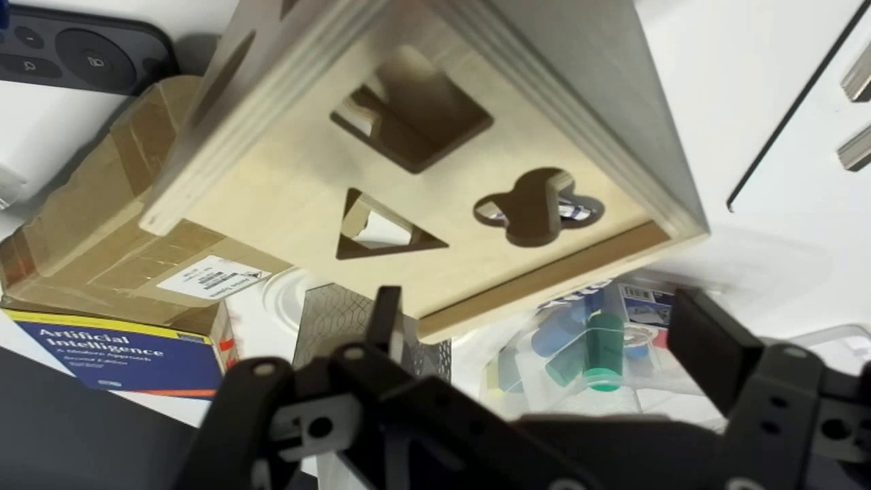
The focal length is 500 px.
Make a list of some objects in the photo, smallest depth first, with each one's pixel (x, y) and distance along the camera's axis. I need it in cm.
- wooden shape sorter box: [486, 161]; 15.1 cm
- dark gray remote control: [38, 46]; 26.7 cm
- brown cardboard box: [86, 250]; 31.9 cm
- clear plastic container: [11, 185]; 36.6 cm
- clear plastic container: [604, 350]; 39.2 cm
- blue book: [103, 354]; 54.2 cm

